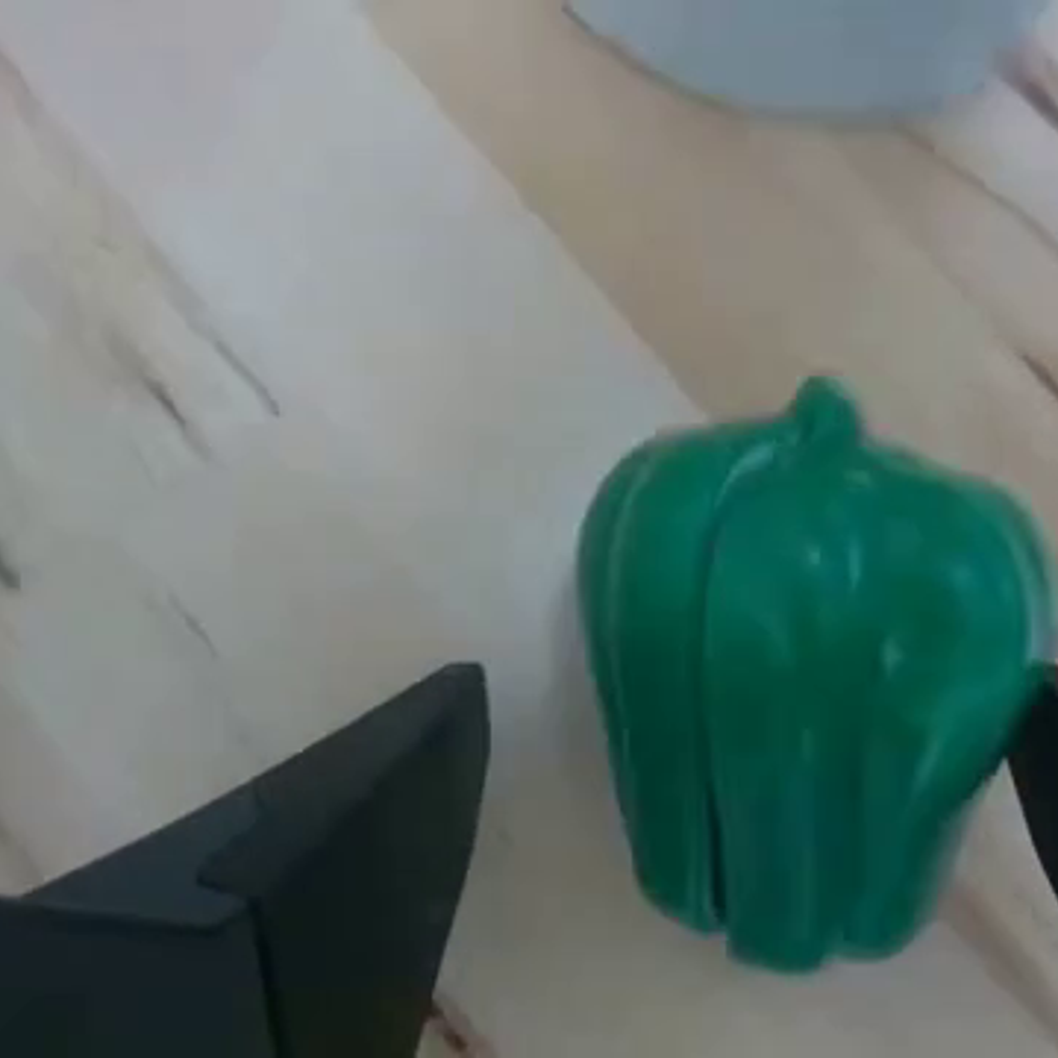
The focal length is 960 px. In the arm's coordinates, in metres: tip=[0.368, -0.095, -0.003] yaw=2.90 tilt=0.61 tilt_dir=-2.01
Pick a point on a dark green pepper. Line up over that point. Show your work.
Dark green pepper: at (809, 706)
Spot straight below the gripper: (752, 698)
Gap right in the picture ≈ -0.001 m
Gap up in the picture ≈ -0.003 m
Picture right, in the arm's axes = (cos(yaw), sin(yaw)) = (cos(2.90), sin(2.90)) = (-0.971, 0.239)
Picture up, in the arm's axes = (-sin(yaw), cos(yaw)) = (-0.239, -0.971)
Move = gap right × picture right + gap up × picture up = -0.001 × (-0.971, 0.239) + (-0.003) × (-0.239, -0.971) = (0.002, 0.003) m
Goal = tip + move = (0.368, -0.095) + (0.002, 0.003) = (0.370, -0.092) m
Distance to move = √(0.002² + 0.003²) = 0.004 m
Lined up before moving (within 0.02 m)? 0.004 < 0.02, so yes
